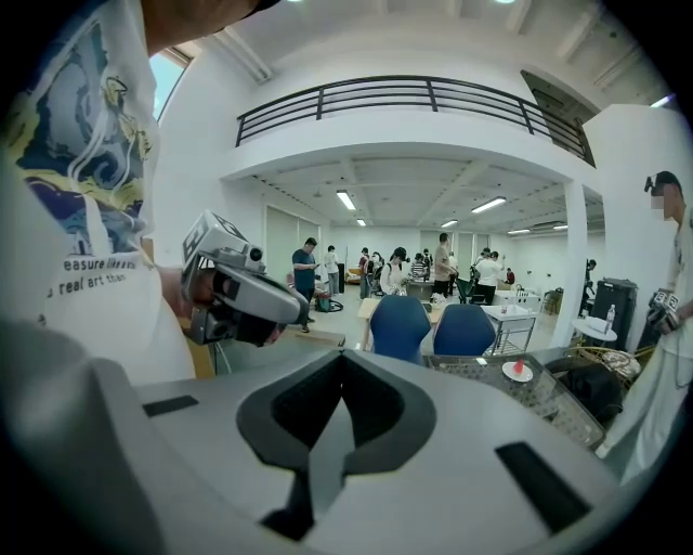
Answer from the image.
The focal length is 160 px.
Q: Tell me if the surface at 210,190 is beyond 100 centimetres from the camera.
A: yes
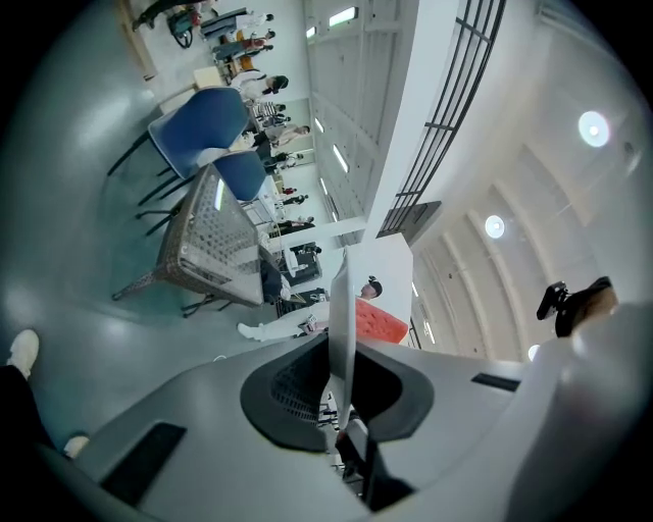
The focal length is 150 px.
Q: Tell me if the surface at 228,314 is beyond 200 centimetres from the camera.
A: no
